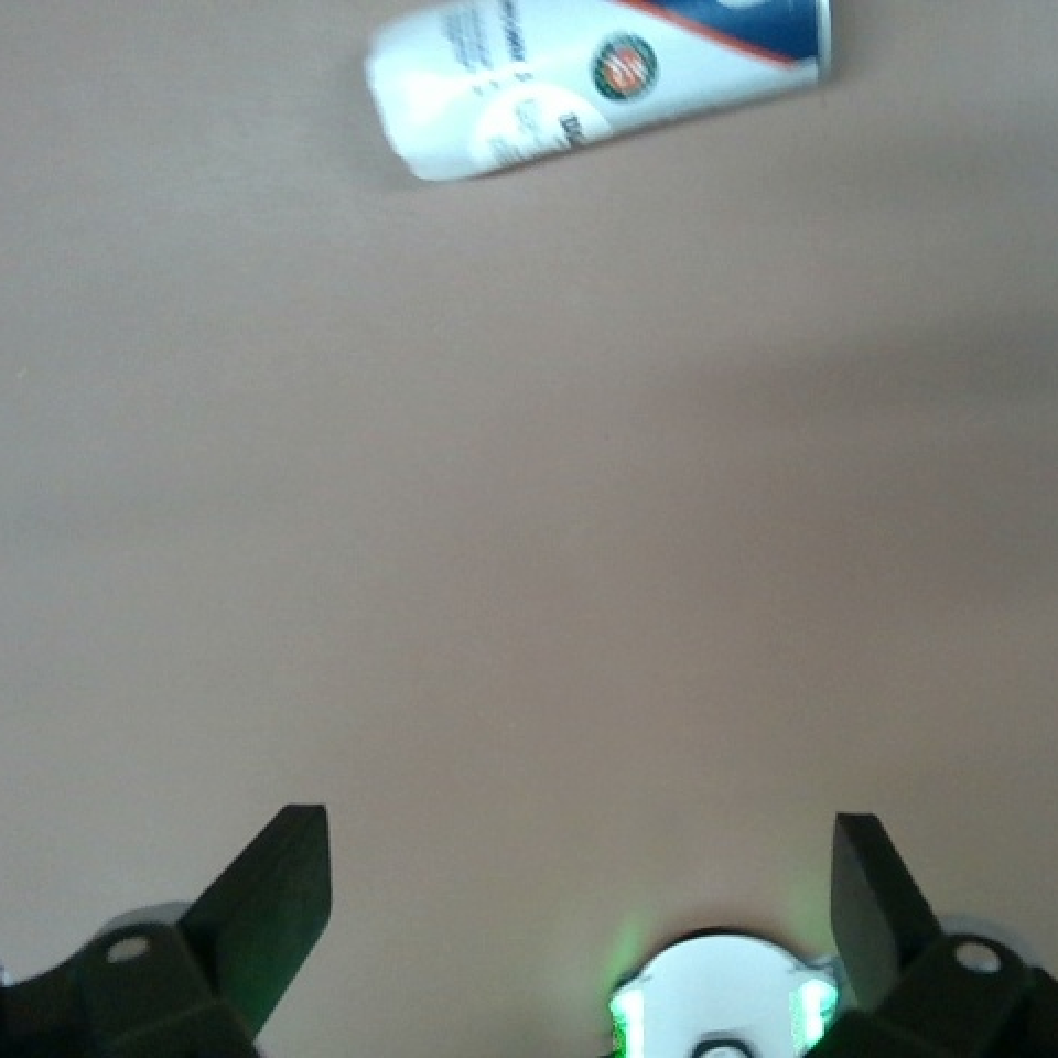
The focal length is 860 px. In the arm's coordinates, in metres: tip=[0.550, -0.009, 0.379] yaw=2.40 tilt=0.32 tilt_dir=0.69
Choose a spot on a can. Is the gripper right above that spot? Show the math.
Can: at (486, 87)
Going straight down, the gripper lands at: (646, 395)
Error right in the picture: about -0.069 m
Error up in the picture: about 0.161 m
Picture right, in the arm's axes = (cos(yaw), sin(yaw)) = (cos(2.40), sin(2.40)) = (-0.737, 0.675)
Picture up, in the arm's axes = (-sin(yaw), cos(yaw)) = (-0.675, -0.737)
Move = error right * picture right + error up * picture up = -0.069 * (-0.737, 0.675) + 0.161 * (-0.675, -0.737) = (-0.058, -0.165) m
Target = tip + move = (0.550, -0.009) + (-0.058, -0.165) = (0.492, -0.174) m
Length of the move = sqrt((-0.058)^2 + (-0.165)^2) = 0.175 m
Lined up (within 0.02 m)? 0.175 >= 0.02, so no
